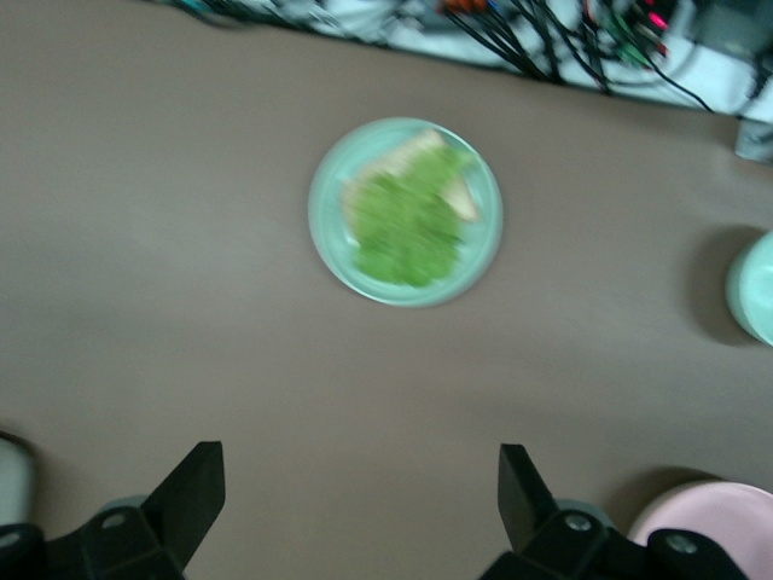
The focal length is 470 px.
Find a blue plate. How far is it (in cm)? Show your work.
Position in the image: (375, 139)
Edge pixels: (309, 212), (501, 212)
Apparent size = 501 − 309 = 192 px
True size ≈ 20.6 cm
Depth = focal length × true size / apparent size = 470 × 20.6 / 192 = 50.4 cm
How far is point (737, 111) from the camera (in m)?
0.50
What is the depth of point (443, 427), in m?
0.52
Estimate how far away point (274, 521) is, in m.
0.52
